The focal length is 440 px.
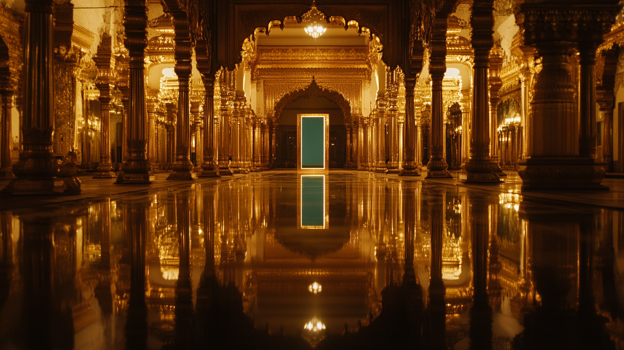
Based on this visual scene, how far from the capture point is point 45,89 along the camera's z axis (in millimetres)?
4730

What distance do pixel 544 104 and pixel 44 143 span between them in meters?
5.90

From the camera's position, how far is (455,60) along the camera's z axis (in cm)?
1555

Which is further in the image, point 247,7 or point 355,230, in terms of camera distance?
point 247,7

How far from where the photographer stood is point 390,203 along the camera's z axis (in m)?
3.67

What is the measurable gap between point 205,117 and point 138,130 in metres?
5.06

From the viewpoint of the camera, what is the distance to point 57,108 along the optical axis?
538 inches

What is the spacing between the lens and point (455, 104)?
26.0 meters

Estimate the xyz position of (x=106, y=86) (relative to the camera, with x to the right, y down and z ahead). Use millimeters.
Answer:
(-5949, -2555, 12688)

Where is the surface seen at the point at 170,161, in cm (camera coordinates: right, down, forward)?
(-942, -87, 2909)

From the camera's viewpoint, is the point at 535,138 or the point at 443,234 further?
the point at 535,138

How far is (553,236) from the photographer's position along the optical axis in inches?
73.3

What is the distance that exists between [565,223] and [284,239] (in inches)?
61.8

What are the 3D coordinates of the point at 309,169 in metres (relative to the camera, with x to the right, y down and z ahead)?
(-0.15, -0.35, 28.66)

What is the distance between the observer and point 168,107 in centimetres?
2686

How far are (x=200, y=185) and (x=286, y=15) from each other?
649 cm

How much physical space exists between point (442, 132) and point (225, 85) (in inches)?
297

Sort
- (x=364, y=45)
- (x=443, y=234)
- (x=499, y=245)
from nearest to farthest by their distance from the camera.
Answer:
(x=499, y=245) → (x=443, y=234) → (x=364, y=45)

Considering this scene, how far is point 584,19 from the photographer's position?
5.41 metres

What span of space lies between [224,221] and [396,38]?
11.0 m

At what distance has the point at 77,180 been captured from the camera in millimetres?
4895

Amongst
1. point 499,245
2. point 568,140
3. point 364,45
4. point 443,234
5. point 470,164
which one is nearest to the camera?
point 499,245

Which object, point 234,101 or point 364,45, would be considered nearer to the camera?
point 234,101
